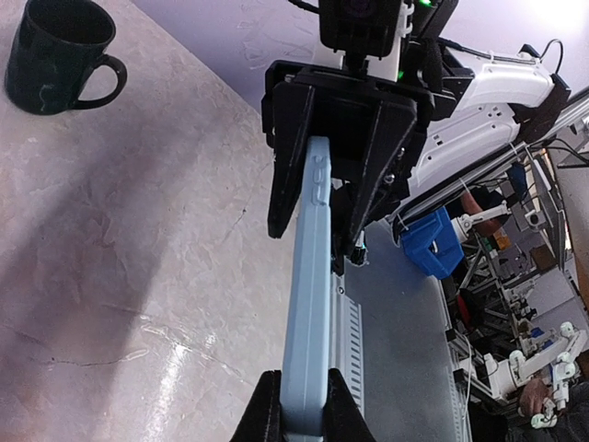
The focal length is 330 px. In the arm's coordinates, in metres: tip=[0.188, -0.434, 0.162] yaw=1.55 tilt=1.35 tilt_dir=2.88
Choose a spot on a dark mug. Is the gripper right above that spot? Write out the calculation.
Dark mug: at (41, 57)
Where the gripper would land: (130, 416)
Error right in the picture ≈ -0.186 m
Error up in the picture ≈ 0.180 m
Picture right, in the arm's axes = (cos(yaw), sin(yaw)) = (cos(1.55), sin(1.55)) = (0.021, 1.000)
Picture up, in the arm's axes = (-sin(yaw), cos(yaw)) = (-1.000, 0.021)
Move = error right × picture right + error up × picture up = -0.186 × (0.021, 1.000) + 0.180 × (-1.000, 0.021) = (-0.184, -0.182) m
Goal = tip + move = (0.188, -0.434) + (-0.184, -0.182) = (0.004, -0.616) m
Length of the move = √((-0.184)² + (-0.182)²) = 0.259 m
Lined up (within 0.02 m)? 0.259 ≥ 0.02, so no
